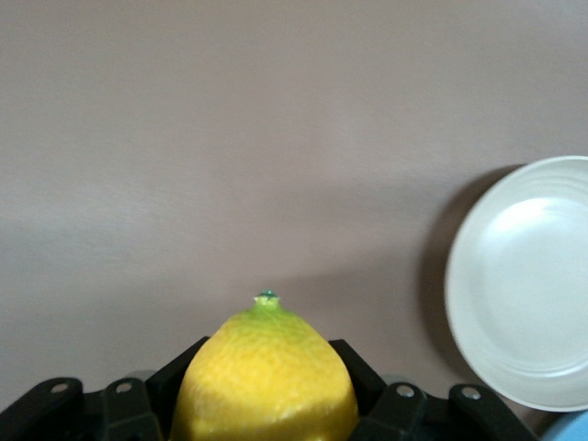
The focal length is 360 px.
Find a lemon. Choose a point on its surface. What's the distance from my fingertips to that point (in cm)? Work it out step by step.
Where the fingertips would meet: pixel (274, 359), depth: about 16.4 cm
Lemon: pixel (266, 380), depth: about 10.4 cm
Forward = object depth - fingertip depth = 10.4 - 16.4 = -6.0 cm
Right of the fingertips: about 0.2 cm
Down from the fingertips: about -1.7 cm
Distance = sqrt(forward^2 + right^2 + down^2) = sqrt((-6.0)^2 + 0.2^2 + (-1.7)^2) = 6.2 cm
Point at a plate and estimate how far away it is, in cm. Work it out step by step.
Position in the image: (517, 275)
Edge pixels: (516, 169), (516, 401)
Size in pixels = 401 - 169 = 232 px
Real size: about 17.6 cm
Depth = focal length * real size / size in pixels = 360 * 17.6 / 232 = 27.3 cm
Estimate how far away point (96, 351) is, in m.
0.267
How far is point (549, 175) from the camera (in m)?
0.270
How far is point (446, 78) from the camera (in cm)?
28.1
